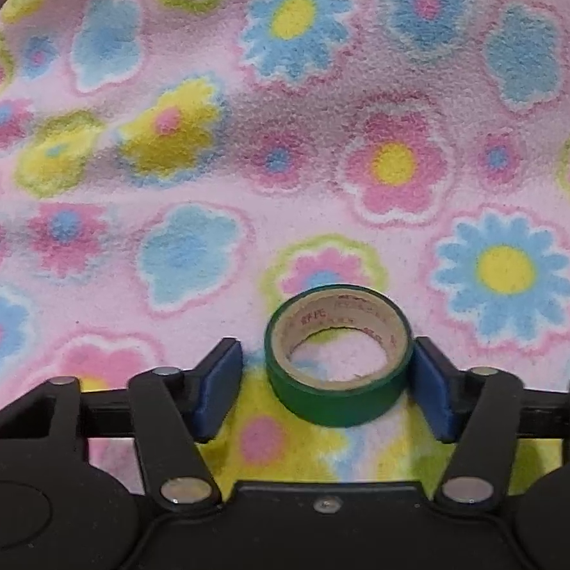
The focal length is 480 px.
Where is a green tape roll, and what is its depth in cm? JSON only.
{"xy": [351, 403], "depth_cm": 13.4}
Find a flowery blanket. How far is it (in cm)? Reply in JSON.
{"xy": [469, 70], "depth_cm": 22.6}
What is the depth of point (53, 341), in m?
0.165
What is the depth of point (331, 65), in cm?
22.3
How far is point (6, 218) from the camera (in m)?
0.194
